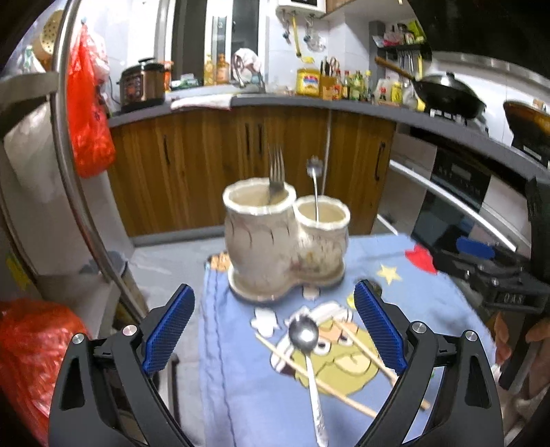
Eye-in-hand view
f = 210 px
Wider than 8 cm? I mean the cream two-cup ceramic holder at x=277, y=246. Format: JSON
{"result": true}

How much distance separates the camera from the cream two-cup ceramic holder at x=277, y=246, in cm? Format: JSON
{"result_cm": 23.6}

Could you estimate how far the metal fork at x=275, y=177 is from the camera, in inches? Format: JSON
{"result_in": 10.3}

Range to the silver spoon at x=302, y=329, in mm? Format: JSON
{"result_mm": 246}

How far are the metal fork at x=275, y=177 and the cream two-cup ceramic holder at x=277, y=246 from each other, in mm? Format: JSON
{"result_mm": 88}

